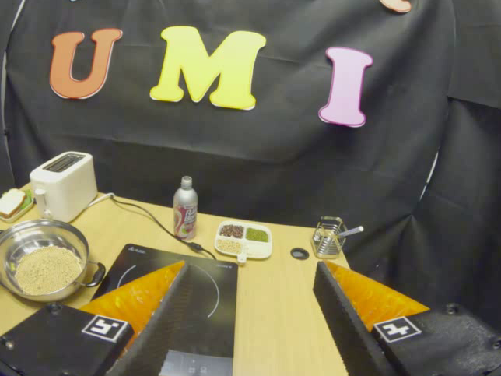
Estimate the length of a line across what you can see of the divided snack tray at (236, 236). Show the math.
Physical size ≈ 16.0 cm
Opposite edges: (216, 235), (272, 244)
Apparent size = √((272 - 216)² + (244 - 235)²) = 57 px
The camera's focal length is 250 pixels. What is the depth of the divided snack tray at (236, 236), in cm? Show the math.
Distance from the camera = focal length × physical size / apparent size = 250 × 16.0 / 57 = 70.2 cm
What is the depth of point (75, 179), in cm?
61.2
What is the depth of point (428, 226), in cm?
76.7
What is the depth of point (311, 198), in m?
0.868
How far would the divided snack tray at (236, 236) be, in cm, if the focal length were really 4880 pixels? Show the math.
Distance from the camera = focal length × physical size / apparent size = 4880 × 16.0 / 57 = 1369.8 cm
